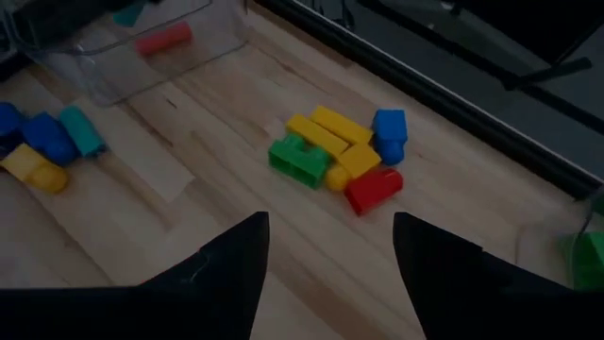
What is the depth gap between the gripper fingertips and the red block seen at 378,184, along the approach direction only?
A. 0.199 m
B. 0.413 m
A
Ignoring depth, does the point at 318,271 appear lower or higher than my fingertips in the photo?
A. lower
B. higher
A
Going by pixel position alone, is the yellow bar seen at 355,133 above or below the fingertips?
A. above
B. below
A
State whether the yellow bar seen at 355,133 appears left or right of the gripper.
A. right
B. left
A
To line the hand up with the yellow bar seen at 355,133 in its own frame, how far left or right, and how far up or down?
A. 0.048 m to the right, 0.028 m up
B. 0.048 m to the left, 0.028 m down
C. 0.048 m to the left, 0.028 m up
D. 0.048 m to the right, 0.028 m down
D
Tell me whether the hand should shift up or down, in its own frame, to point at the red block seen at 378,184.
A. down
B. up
A
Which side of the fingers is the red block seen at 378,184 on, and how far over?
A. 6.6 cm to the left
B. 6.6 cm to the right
B
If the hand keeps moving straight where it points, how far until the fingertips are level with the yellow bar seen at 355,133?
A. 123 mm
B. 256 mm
B
